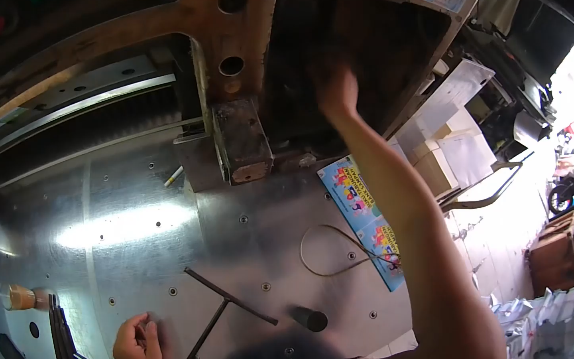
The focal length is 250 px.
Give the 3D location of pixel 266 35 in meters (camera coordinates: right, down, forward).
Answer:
(-0.024, -0.171, 0.258)

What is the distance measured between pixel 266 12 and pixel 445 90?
391 millimetres

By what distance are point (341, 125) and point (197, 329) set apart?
17.16 inches

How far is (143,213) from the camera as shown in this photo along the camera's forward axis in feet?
1.413

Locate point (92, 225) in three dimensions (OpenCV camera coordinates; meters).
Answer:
(-0.404, 0.098, 0.392)

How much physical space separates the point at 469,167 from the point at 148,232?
105.7cm

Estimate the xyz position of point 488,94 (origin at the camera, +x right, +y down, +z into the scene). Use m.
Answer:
(1.189, -0.489, 1.022)

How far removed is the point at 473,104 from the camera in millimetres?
1143

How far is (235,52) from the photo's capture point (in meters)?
0.266

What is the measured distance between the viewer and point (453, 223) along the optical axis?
1.376 meters

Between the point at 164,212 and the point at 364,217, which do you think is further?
the point at 364,217

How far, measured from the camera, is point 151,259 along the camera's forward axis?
399 millimetres

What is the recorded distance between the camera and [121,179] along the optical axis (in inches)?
17.58

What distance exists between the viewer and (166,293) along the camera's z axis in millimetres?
376

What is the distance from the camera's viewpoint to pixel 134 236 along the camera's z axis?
0.408 m

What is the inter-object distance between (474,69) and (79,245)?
882mm

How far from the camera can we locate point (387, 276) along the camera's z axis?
0.451 m

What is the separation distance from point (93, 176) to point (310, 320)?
52.6cm

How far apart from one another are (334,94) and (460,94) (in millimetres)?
316
